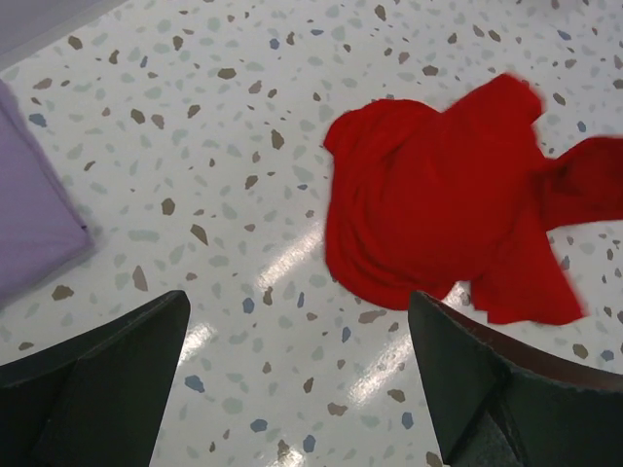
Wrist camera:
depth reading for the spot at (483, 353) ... 9cm.
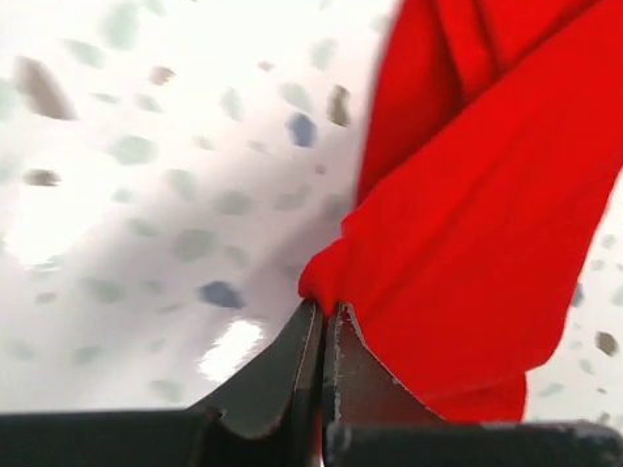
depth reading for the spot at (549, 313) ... 28cm.
